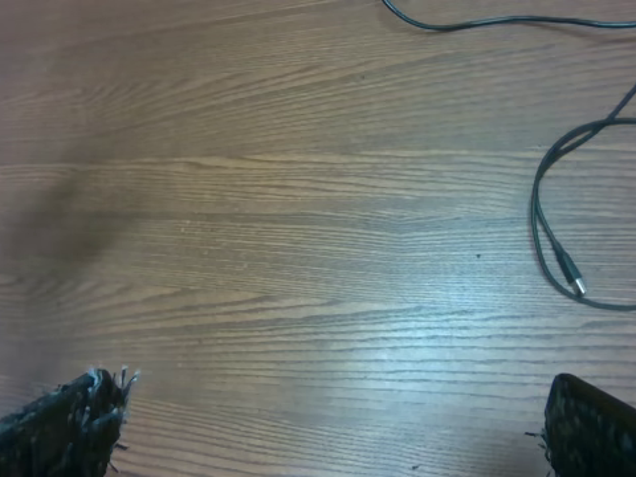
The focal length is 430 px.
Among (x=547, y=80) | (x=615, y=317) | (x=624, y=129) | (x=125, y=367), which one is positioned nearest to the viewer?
(x=615, y=317)

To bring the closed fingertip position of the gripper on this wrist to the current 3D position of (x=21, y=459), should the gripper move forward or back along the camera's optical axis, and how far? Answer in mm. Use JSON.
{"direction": "back", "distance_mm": 27}

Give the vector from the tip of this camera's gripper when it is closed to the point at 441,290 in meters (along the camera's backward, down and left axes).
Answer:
(-0.308, 0.015, -0.113)

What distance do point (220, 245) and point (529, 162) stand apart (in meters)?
0.339

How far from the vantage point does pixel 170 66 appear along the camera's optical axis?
23.82 inches

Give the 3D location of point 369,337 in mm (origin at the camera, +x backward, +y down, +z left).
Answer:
(-413, 95, -50)

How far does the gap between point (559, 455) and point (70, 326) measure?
1.867 ft

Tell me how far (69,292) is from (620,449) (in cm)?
60.0

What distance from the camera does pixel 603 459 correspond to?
7.5 centimetres

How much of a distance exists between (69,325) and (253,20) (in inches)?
17.93

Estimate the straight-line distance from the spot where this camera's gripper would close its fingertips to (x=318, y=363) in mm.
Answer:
339

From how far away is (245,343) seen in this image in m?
0.452

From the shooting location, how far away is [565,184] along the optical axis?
392mm

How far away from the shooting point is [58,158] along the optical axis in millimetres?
624

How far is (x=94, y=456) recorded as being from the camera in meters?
0.087

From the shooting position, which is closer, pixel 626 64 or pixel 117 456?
pixel 626 64

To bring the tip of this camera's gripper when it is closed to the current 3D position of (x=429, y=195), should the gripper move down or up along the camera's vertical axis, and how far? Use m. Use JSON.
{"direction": "up", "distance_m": 0.078}

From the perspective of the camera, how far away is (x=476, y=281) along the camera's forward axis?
1.294 ft

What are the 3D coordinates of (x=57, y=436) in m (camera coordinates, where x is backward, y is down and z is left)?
(-0.075, 0.034, 0.044)

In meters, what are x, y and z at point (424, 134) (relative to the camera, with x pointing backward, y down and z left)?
(-0.453, -0.111, -0.114)

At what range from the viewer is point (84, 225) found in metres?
0.572

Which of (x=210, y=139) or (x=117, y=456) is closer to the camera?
(x=117, y=456)

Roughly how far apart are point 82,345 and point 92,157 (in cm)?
25.4

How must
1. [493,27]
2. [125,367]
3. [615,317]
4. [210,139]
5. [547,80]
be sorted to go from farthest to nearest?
[210,139] > [125,367] > [493,27] > [547,80] > [615,317]

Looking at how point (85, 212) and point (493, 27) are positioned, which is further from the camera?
point (85, 212)

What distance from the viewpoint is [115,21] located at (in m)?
0.672

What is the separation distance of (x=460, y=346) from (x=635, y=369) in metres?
0.138
